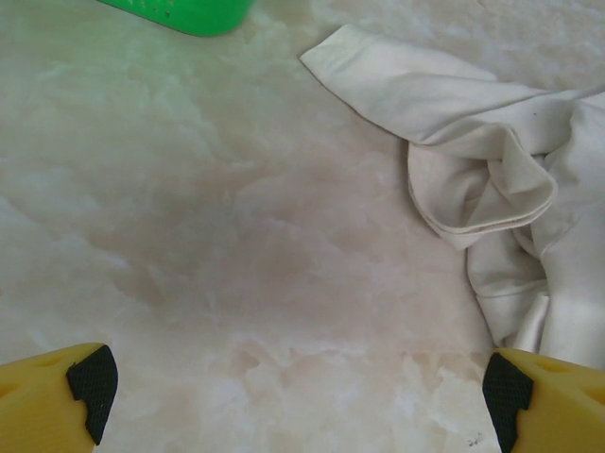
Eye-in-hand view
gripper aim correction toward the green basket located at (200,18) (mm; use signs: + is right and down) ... [-58, -89]
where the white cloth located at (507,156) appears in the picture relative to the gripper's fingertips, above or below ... above
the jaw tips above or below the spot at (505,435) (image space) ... above
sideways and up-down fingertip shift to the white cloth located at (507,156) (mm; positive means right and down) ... [+123, -15]
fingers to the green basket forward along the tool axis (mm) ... 179
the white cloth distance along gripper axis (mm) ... 146
